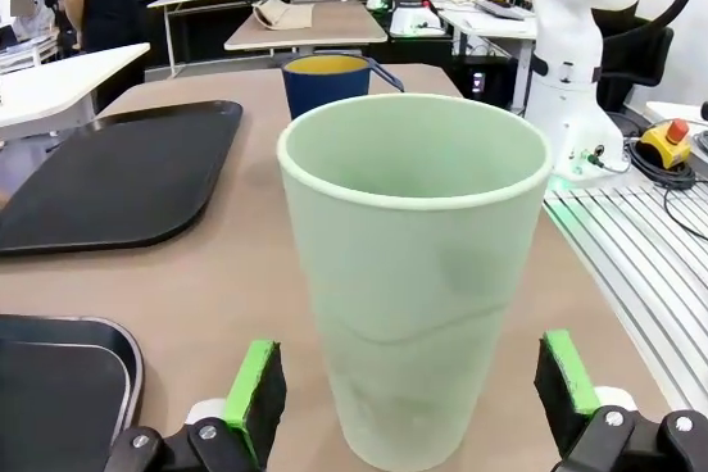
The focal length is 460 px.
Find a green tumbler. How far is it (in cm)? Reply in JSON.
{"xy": [408, 273], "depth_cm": 11.9}
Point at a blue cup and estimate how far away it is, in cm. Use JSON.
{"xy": [317, 78], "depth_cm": 35.4}
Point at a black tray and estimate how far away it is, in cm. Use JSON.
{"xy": [69, 370], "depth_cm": 22.5}
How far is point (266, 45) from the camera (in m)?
1.478
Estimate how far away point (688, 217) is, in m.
0.680
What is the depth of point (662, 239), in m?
0.625
